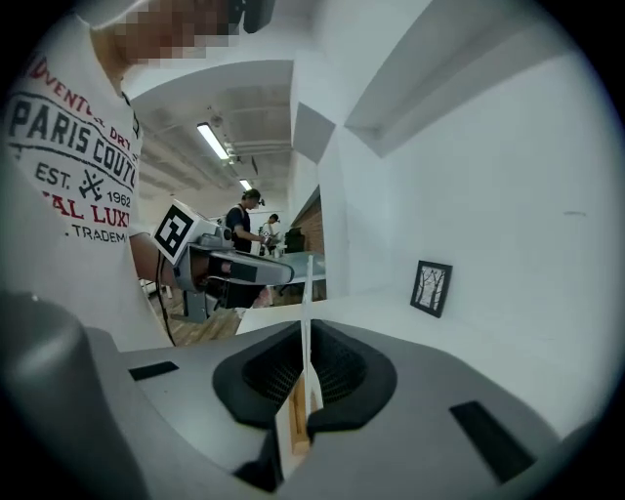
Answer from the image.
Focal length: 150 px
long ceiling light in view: Yes
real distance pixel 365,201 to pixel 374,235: 14.1 cm
